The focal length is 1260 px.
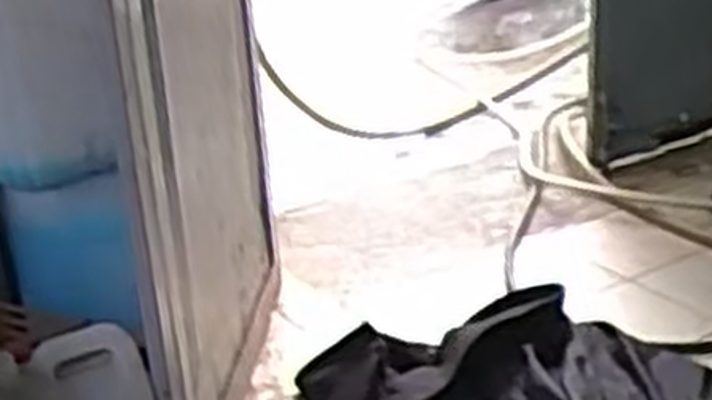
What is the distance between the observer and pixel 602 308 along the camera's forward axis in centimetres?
196.6

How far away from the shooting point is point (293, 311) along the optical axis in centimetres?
199.3

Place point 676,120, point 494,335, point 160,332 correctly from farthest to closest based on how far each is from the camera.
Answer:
point 676,120 > point 494,335 > point 160,332

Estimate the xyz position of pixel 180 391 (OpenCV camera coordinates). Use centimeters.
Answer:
(-20.8, 22.7, 148.0)

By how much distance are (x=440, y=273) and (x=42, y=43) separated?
2.824 feet

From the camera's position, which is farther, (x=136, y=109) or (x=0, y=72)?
(x=0, y=72)

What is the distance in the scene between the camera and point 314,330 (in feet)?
6.43

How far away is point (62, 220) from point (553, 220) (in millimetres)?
974

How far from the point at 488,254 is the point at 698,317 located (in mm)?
393

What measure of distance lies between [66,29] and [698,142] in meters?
1.46

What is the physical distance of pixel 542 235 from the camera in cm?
218.7

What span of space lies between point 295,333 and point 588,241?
1.779ft

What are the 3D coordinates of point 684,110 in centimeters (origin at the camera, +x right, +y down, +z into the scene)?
(63.9, -17.3, 252.6)

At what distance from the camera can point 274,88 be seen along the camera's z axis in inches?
117.09

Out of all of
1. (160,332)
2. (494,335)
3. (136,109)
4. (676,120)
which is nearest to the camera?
(136,109)

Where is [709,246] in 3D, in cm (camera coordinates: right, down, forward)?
(58.5, 7.8, 214.0)

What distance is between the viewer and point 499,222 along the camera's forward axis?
2286 millimetres

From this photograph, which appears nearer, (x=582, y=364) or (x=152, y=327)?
(x=152, y=327)

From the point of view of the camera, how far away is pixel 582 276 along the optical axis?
80.61 inches

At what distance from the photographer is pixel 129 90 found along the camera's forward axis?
4.237ft

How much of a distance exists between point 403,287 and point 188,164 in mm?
544

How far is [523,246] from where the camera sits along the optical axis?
2157mm

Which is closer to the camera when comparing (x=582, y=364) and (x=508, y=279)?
(x=582, y=364)
